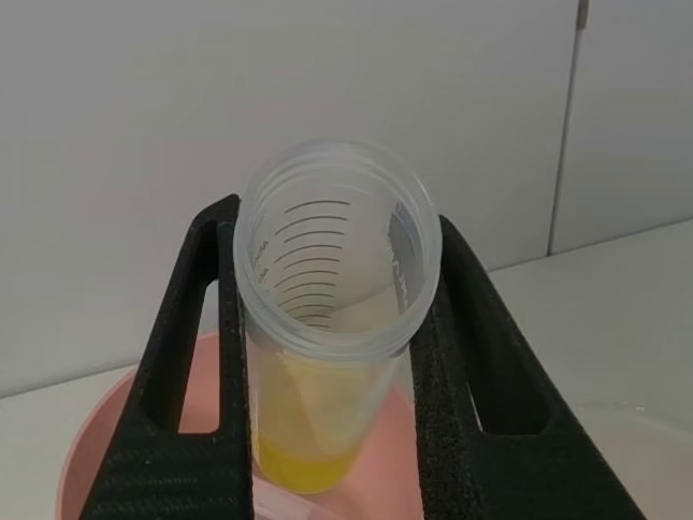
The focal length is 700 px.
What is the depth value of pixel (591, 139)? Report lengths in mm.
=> roughly 407 mm
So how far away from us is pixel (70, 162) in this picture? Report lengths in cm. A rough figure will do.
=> roughly 32 cm
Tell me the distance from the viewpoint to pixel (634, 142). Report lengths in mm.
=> roughly 418 mm
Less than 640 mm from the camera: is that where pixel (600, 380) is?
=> yes
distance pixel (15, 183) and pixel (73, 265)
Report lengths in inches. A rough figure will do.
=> roughly 2 in
